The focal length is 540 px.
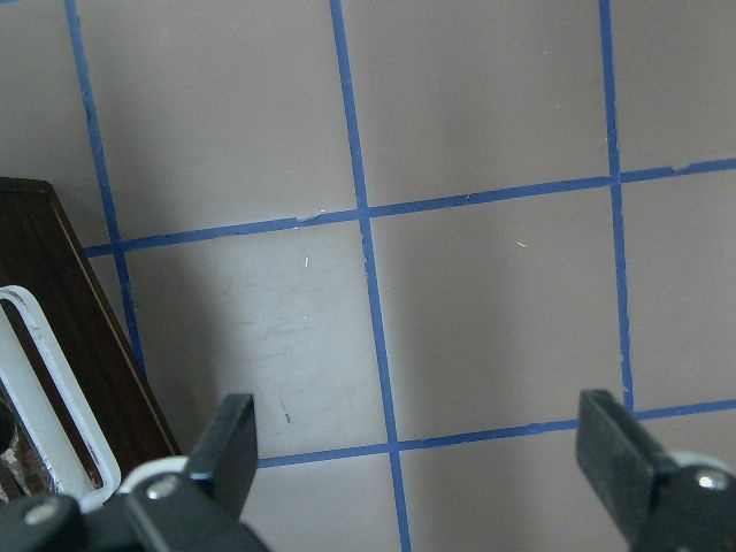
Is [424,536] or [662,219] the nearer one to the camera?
[662,219]

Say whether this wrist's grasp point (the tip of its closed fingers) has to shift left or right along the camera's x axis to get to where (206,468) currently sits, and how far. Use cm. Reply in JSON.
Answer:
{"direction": "left", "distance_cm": 4.6}

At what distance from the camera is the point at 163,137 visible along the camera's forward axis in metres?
0.49

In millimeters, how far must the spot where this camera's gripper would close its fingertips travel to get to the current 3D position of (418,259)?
357

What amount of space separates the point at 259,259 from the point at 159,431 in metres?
0.19

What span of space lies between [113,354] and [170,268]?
0.306 feet

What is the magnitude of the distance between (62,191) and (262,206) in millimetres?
187

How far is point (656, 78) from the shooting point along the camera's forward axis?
0.49m

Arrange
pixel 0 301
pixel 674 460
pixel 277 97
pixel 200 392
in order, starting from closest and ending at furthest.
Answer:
pixel 674 460 < pixel 0 301 < pixel 277 97 < pixel 200 392

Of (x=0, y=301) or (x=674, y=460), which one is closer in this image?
(x=674, y=460)

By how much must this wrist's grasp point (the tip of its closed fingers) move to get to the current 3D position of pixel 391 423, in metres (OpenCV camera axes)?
(0.003, 0.111, 0.377)

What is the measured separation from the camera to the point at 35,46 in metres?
0.48

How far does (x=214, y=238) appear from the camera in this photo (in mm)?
509

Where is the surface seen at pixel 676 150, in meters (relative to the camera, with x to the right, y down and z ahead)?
(0.276, -0.114, 0.496)

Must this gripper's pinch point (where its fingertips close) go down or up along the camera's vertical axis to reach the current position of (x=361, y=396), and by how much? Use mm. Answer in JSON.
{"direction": "down", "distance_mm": 82}

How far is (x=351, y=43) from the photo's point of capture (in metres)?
0.48

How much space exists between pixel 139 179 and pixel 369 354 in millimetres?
272

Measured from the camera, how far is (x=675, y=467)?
10.8cm

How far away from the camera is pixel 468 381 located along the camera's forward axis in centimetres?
52.9

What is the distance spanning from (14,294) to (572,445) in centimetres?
49.8

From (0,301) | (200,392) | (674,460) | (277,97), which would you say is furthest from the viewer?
(200,392)

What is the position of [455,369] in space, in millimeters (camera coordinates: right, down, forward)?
(77, 94, 528)

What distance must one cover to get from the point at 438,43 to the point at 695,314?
0.35 metres

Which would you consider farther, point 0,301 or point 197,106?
point 197,106

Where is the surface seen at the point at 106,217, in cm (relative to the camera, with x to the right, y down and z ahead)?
(-25.5, -5.3, 50.5)

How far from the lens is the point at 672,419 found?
1.756 feet

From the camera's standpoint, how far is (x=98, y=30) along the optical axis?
48.0cm
